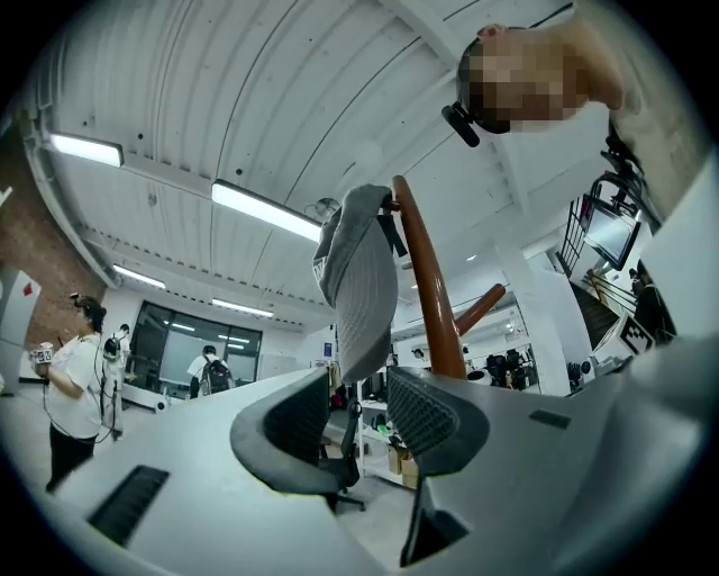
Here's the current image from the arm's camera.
(1) Report the depth value at the spot at pixel (225, 261).
A: 1.11 meters
B: 2.27 meters
Solution: B: 2.27 meters
(2) What's the range from the camera to the spot at pixel (379, 177)?
A: 2.47 meters
B: 1.37 meters
Solution: B: 1.37 meters
(3) Roughly how far is the spot at pixel (225, 261) from the spot at pixel (287, 360) in the actual scene?
A: 5.88 meters
B: 11.21 meters
C: 3.09 meters
D: 1.62 meters
Solution: C: 3.09 meters
(4) Say the depth of the spot at pixel (383, 403).
A: 0.99 meters
B: 1.77 meters
C: 3.18 meters
Solution: B: 1.77 meters
